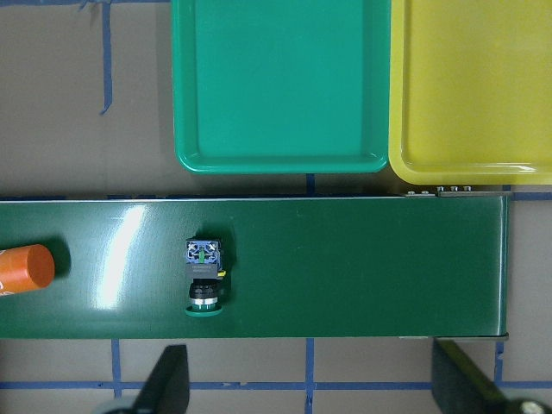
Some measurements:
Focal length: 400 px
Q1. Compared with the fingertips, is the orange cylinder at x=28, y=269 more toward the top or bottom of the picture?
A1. The orange cylinder at x=28, y=269 is closer to the top edge than the fingertips.

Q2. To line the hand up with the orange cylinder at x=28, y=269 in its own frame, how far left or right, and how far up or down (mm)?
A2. Go 264 mm to the left and 32 mm down.

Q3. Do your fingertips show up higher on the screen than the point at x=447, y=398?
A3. Yes.

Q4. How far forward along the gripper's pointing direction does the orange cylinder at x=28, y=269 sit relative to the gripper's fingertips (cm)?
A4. 23.9 cm or so.

